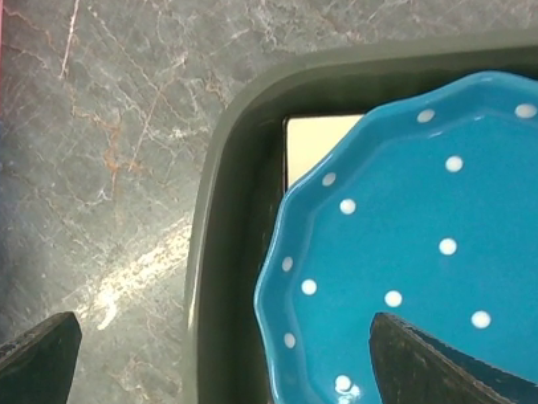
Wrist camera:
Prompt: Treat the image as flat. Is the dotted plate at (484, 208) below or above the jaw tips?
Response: above

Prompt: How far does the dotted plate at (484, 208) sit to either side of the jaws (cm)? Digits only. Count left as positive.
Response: -11.5

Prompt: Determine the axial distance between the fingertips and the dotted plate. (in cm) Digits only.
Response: 8.2

